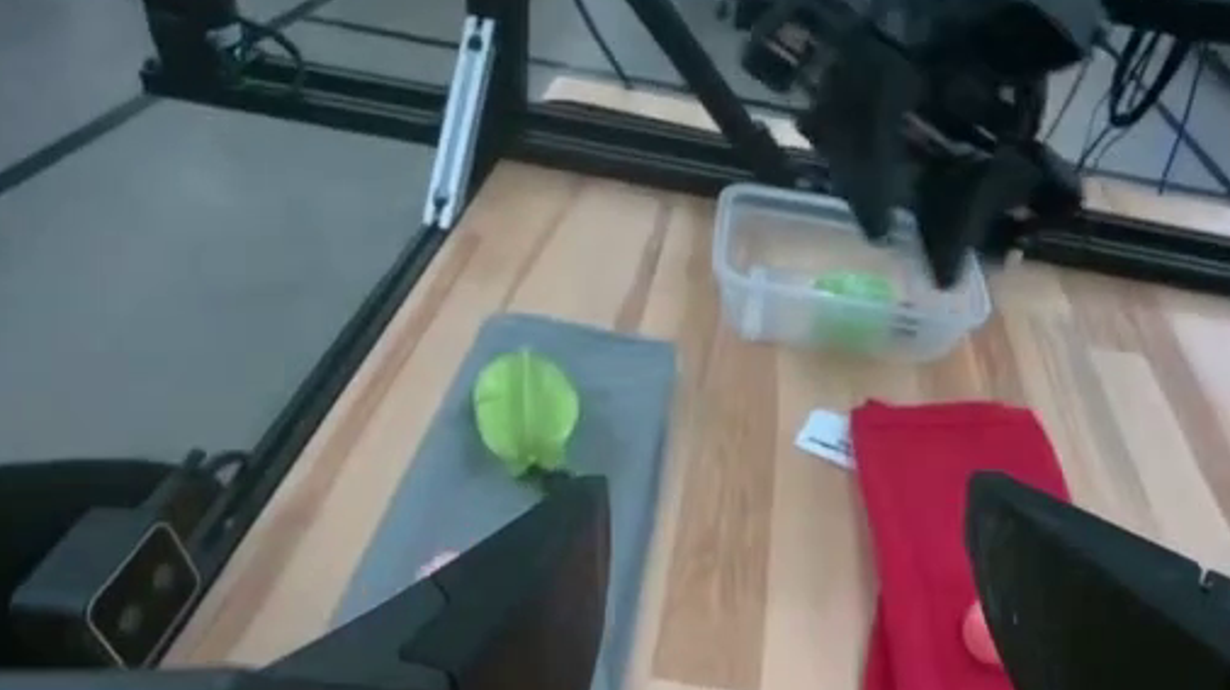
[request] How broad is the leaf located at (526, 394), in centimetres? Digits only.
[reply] 4.7
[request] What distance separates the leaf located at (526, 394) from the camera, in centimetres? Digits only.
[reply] 37.4
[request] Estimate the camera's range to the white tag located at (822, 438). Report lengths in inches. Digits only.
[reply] 17.6
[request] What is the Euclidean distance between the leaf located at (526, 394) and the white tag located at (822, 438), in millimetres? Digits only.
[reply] 169
